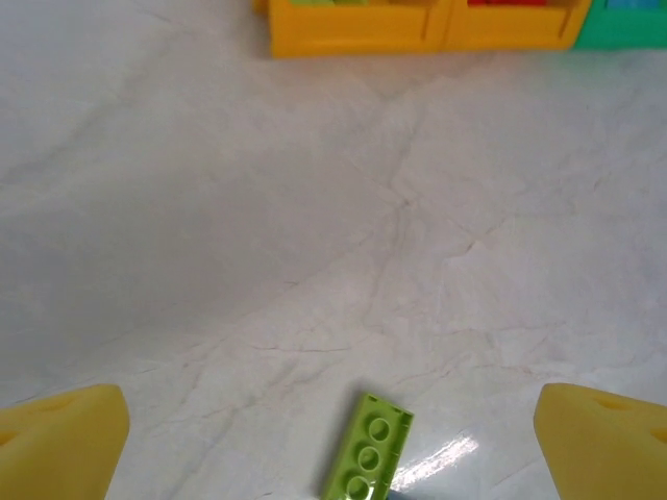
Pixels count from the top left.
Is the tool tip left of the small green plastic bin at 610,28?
Yes.
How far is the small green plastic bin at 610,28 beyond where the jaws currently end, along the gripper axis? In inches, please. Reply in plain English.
The fingertips would draw level with the small green plastic bin at 610,28 after a forward move of 11.7 inches.
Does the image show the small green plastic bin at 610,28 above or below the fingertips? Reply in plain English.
The small green plastic bin at 610,28 appears above the fingertips in the image.
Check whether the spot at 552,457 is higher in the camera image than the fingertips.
No.
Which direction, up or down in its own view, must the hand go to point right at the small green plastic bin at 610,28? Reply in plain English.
Pointing the TCP at the small green plastic bin at 610,28 means moving it in the image up.
